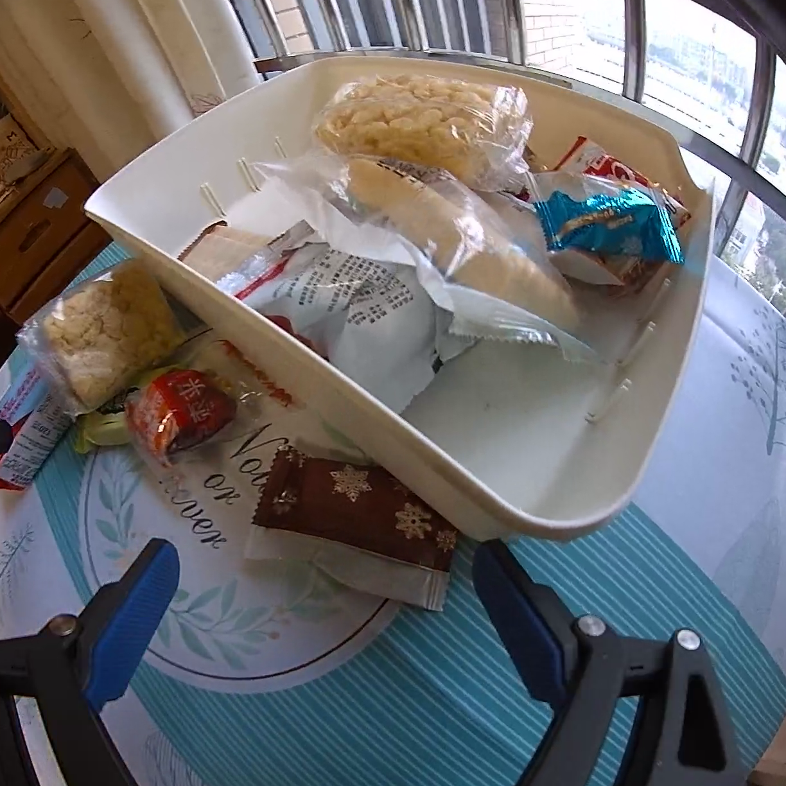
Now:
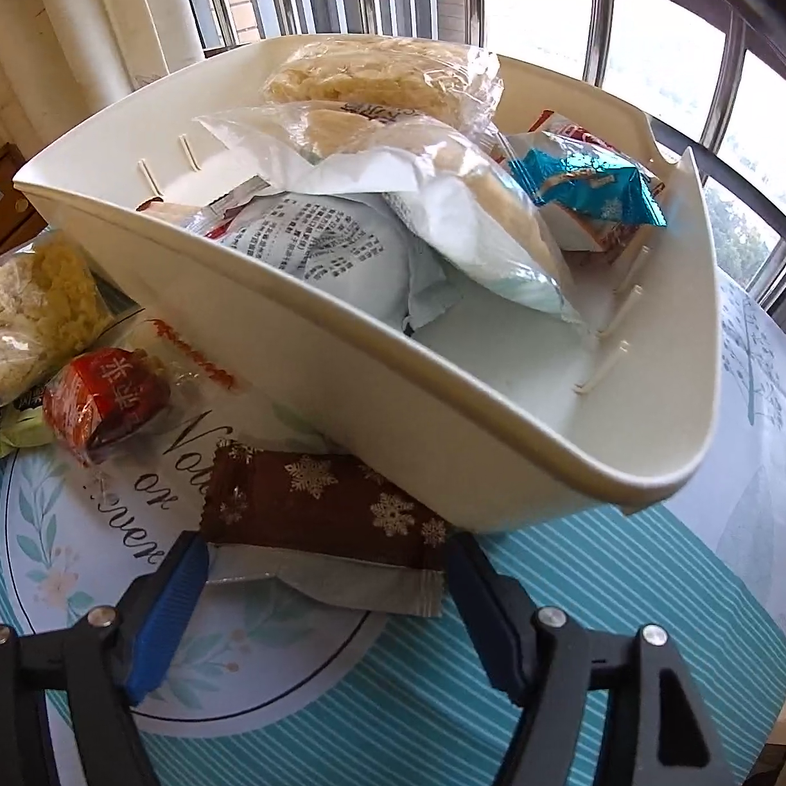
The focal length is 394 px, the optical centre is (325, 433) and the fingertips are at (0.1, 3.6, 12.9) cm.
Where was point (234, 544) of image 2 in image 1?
[282, 531]
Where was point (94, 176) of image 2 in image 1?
[159, 201]
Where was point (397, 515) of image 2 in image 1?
[417, 522]
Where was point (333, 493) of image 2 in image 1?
[367, 498]
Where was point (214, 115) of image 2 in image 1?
[265, 165]
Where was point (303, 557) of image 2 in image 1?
[336, 549]
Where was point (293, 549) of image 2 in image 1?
[329, 542]
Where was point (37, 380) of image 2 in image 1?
[119, 389]
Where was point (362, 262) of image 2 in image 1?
[394, 310]
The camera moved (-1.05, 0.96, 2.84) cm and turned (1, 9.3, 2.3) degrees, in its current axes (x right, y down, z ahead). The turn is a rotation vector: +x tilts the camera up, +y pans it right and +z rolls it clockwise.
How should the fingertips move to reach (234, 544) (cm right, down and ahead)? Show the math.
In image 1: (282, 531)
Lens distortion: too large to triangulate
Depth by eye ≈ 11.8 cm
Right of the camera ≈ -2.9 cm
Down from the camera ≈ 3.5 cm
Offset = (right, down, depth) − fingertips = (-2.9, 3.5, 11.8) − (0.1, 3.6, 12.9) = (-3.0, -0.1, -1.1) cm
Is that point where the fingertips would close? maybe
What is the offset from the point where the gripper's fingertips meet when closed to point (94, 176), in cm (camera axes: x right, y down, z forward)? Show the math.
In image 1: (159, 201)
Lens distortion: too large to triangulate
Depth by eye ≈ 18.8 cm
Right of the camera ≈ -15.6 cm
Down from the camera ≈ -17.3 cm
Offset = (right, down, depth) − fingertips = (-15.6, -17.3, 18.8) − (0.1, 3.6, 12.9) = (-15.7, -20.9, 5.9) cm
Is that point where the fingertips would close? no
